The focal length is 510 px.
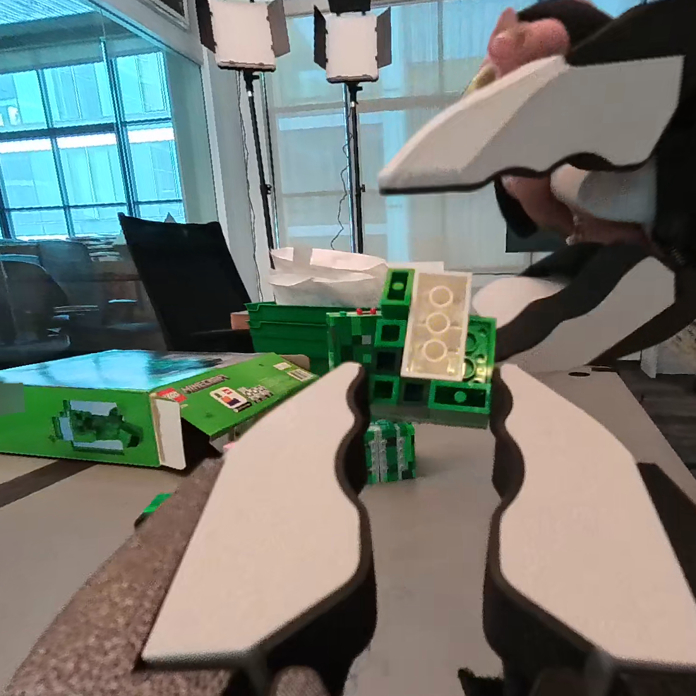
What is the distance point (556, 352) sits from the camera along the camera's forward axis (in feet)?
0.52

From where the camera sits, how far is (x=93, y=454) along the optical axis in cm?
53.5

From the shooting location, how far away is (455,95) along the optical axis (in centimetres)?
414.1

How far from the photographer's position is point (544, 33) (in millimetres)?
161

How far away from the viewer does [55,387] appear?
540 mm

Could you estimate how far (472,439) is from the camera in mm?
528

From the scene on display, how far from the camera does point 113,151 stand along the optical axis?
16.037ft

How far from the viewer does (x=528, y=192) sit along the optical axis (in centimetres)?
20.6

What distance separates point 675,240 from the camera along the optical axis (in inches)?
6.52
